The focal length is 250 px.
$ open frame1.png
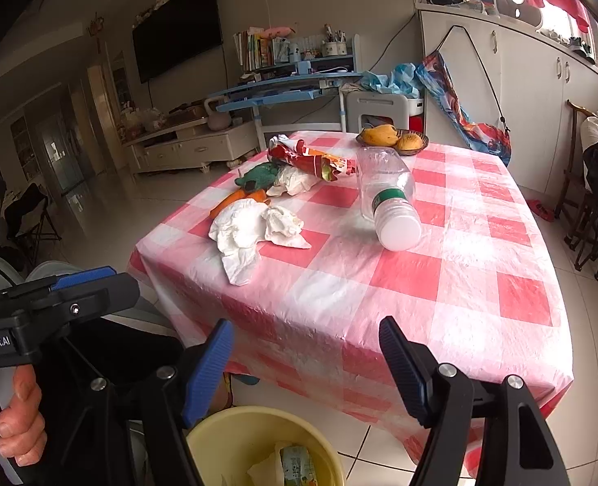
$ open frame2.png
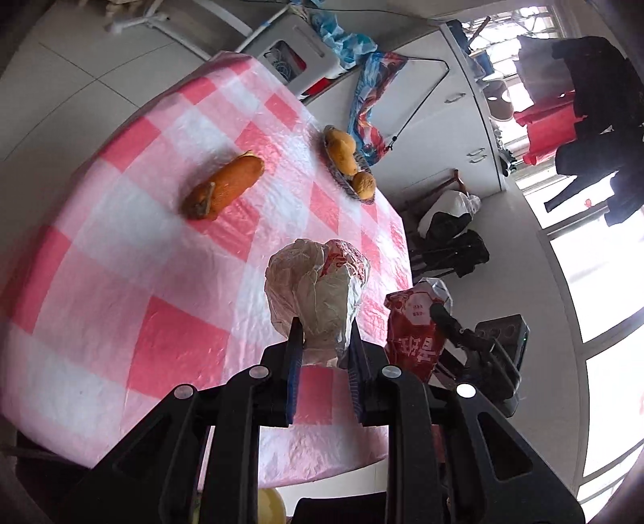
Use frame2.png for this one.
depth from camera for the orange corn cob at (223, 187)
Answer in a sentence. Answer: The camera is 162mm from the orange corn cob at (223, 187).
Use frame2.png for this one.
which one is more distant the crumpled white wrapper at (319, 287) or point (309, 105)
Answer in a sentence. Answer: Point (309, 105) is the more distant one.
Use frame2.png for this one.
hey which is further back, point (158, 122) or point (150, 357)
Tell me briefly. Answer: Farther: point (158, 122)
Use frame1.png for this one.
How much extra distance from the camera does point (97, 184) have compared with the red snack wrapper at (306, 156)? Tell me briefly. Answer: Just about 2378mm.
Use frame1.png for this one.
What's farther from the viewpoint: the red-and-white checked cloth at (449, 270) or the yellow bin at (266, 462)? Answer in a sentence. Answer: I think the yellow bin.
